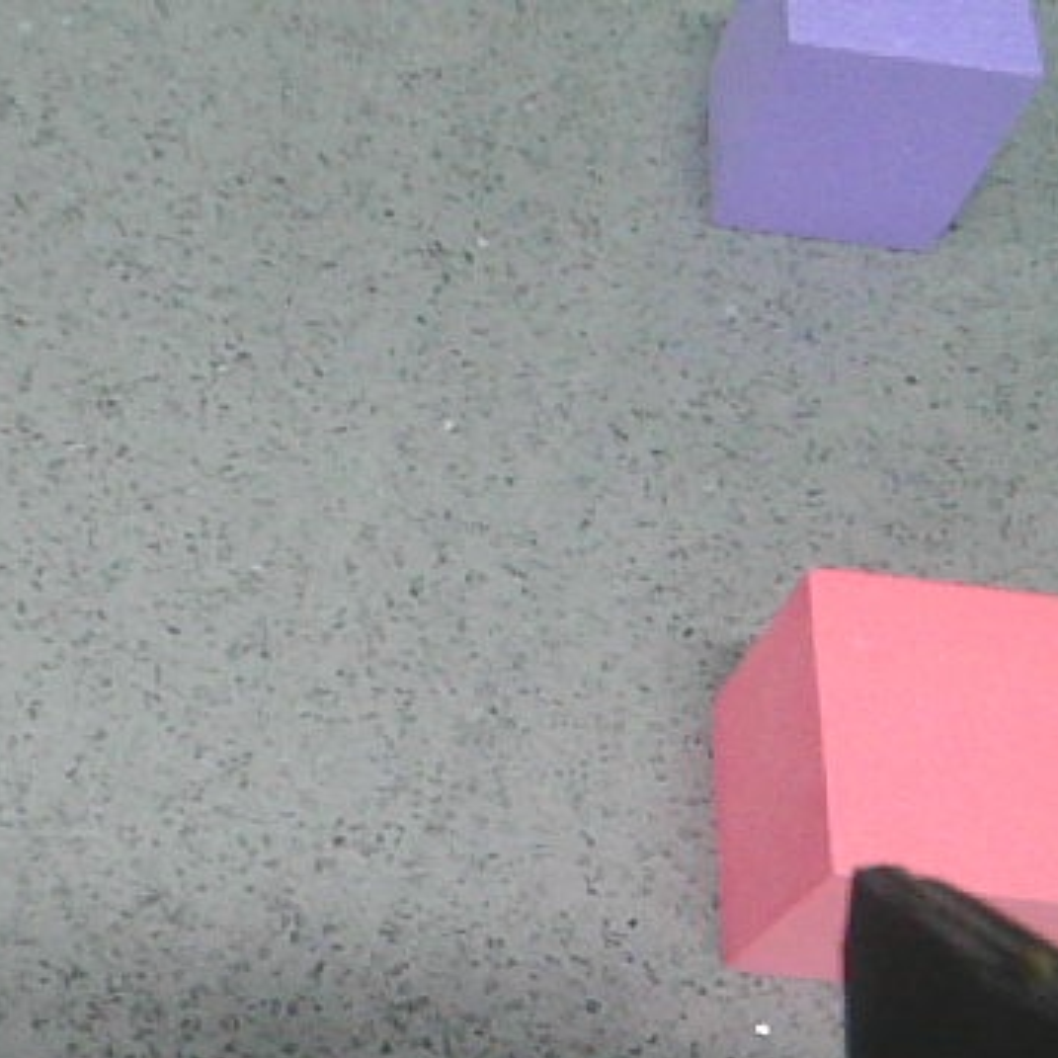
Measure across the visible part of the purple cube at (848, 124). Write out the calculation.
Real span ≈ 7.5 cm
Opposite edges: (709, 124), (1015, 124)
Span in the image = 1015 - 709 = 306 px
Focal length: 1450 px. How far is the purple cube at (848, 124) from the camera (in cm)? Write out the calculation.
Distance from the camera = focal length · real span / span in the image = 1450 · 7.5 / 306 = 35.5 cm
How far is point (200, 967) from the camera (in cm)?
28.6
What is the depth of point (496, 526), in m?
0.34
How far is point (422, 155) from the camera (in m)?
0.39
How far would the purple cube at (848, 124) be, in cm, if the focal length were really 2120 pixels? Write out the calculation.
Distance from the camera = focal length · real span / span in the image = 2120 · 7.5 / 306 = 52.0 cm
